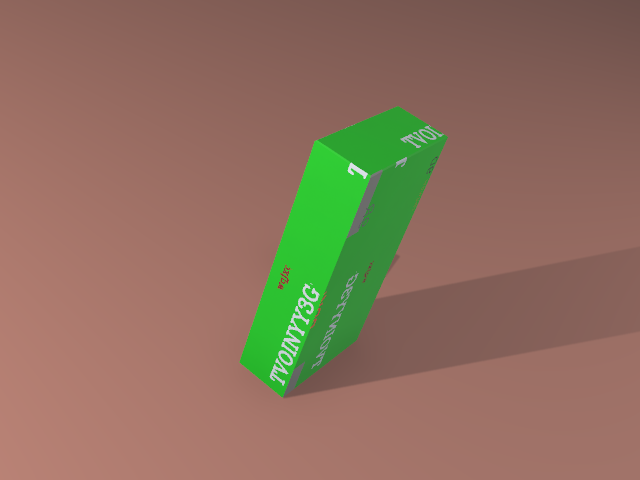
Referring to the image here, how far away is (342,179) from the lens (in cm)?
45.5

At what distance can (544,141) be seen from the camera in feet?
3.262

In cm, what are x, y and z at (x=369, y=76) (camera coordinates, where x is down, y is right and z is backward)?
(-19.6, 5.9, -99.2)

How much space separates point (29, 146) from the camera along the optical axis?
0.682 metres

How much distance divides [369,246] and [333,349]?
101 millimetres

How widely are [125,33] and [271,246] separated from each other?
359mm

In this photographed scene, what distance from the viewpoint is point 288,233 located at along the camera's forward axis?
0.492 meters

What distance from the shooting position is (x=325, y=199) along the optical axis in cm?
46.7

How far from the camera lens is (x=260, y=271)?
0.643 metres

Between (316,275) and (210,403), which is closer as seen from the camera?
(316,275)

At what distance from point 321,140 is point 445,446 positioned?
0.762 ft

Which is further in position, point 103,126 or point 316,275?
point 103,126

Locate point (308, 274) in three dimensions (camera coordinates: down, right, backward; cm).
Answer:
(2.1, -0.7, -49.4)

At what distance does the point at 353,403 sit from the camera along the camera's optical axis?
1.843ft

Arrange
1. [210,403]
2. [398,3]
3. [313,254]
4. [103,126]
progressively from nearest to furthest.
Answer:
[313,254], [210,403], [103,126], [398,3]

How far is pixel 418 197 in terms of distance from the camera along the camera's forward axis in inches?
20.95

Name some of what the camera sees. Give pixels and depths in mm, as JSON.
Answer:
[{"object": "box", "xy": [339, 244], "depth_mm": 472}]

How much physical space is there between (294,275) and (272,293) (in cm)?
2.5
